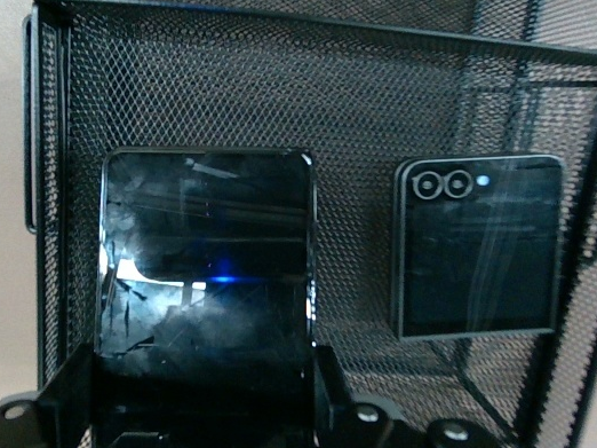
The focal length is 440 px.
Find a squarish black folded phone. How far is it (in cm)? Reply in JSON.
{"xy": [478, 246], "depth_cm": 19.3}
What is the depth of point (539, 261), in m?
0.195
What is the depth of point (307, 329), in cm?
14.8
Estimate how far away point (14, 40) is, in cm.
29.8
